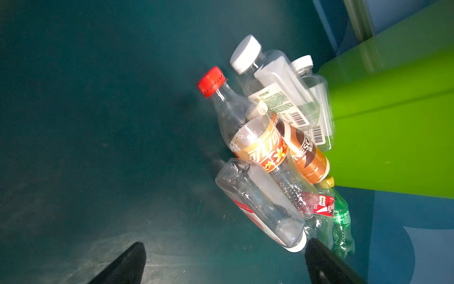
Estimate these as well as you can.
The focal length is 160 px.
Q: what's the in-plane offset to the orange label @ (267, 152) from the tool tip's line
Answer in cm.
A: Move 5.3 cm to the right and 0.6 cm up to align with the orange label @ (267, 152).
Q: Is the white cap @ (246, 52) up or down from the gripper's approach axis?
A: In the gripper frame, the vertical direction toward the white cap @ (246, 52) is up.
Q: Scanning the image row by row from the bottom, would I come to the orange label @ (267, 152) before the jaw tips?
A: No.
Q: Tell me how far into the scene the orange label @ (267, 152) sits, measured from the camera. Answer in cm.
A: I'd estimate 18.4 cm.
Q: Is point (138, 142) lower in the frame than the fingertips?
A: No.
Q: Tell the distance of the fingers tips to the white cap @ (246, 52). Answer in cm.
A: My estimate: 19.1 cm.
